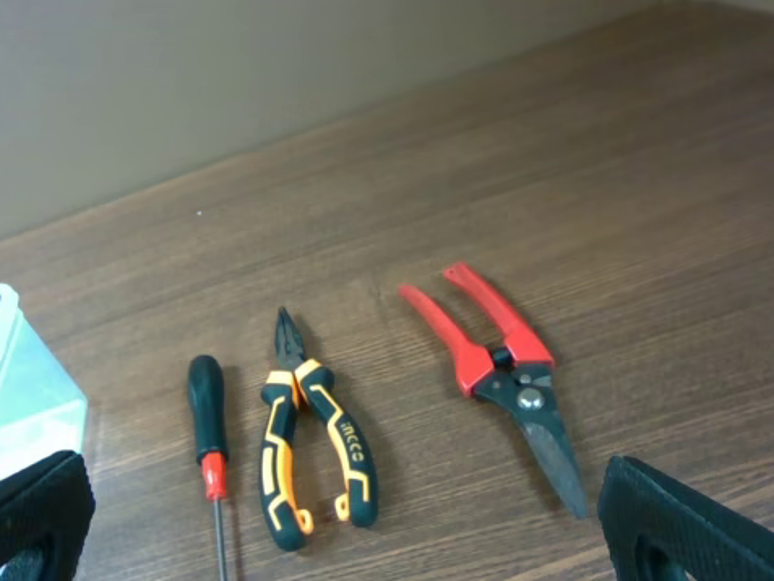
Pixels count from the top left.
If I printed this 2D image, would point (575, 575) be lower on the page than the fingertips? Yes.
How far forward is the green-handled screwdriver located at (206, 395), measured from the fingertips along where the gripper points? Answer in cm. Approx. 18.3cm.
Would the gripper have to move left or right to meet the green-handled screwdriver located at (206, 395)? Left.
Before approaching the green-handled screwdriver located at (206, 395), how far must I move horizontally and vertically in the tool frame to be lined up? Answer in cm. 8.4cm to the left, 11.6cm down.
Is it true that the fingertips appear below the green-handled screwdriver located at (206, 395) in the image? Yes.
